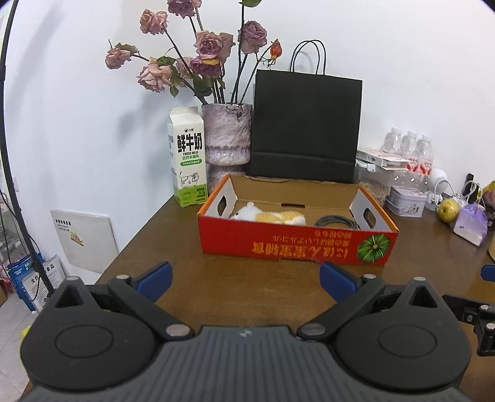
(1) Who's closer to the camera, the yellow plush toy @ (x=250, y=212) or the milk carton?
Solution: yellow plush toy
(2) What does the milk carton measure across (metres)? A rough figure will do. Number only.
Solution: 0.08
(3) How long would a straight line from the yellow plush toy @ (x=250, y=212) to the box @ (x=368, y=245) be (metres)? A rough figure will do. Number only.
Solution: 0.21
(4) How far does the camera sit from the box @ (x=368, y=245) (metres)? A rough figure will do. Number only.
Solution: 0.33
